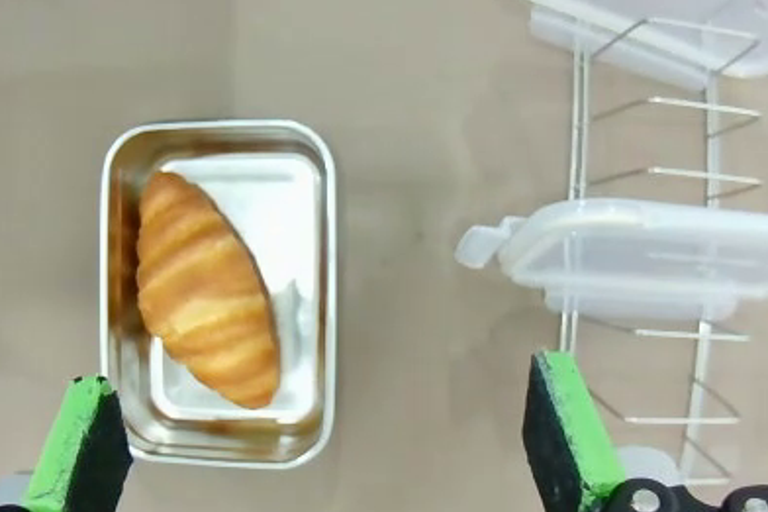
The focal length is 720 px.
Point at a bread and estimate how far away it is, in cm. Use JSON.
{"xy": [204, 303], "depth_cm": 38.0}
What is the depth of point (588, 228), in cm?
26.4
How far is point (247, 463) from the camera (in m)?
0.379
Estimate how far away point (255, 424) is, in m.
0.422
